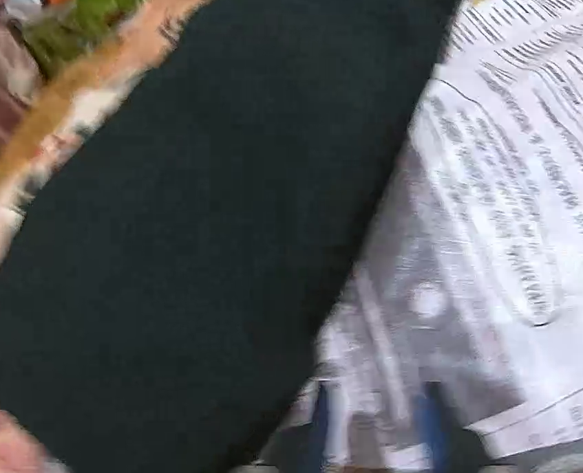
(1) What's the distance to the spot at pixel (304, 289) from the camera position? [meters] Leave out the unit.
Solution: 0.162
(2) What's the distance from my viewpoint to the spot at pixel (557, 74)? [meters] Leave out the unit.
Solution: 0.155
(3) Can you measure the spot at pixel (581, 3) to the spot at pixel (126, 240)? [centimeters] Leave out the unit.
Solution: 29.6
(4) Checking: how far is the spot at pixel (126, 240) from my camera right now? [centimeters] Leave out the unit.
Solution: 21.2
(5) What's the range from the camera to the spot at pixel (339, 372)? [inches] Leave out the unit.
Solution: 6.0
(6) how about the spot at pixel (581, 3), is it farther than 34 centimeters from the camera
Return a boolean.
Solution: false
